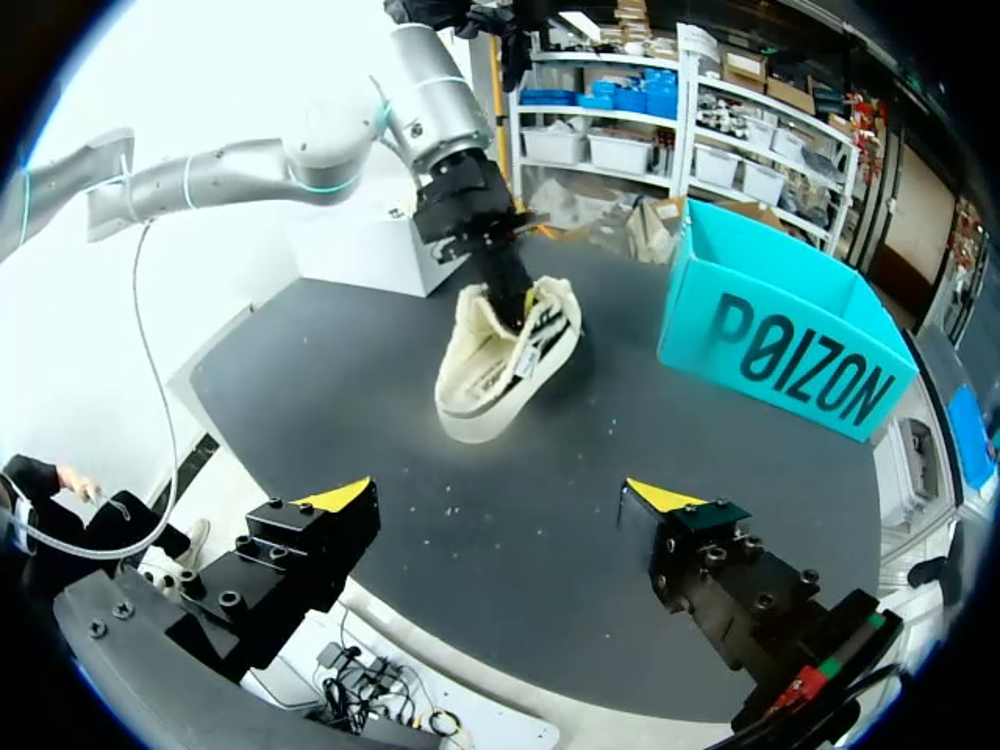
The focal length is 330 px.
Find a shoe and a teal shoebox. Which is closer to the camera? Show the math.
Shoe: at (477, 366), depth ≈ 36.2 cm
Teal shoebox: at (769, 319), depth ≈ 27.1 cm
Depths: 27.1 < 36.2
Answer: teal shoebox
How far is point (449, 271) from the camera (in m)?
0.574
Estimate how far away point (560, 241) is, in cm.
66.7
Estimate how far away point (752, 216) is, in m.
1.249
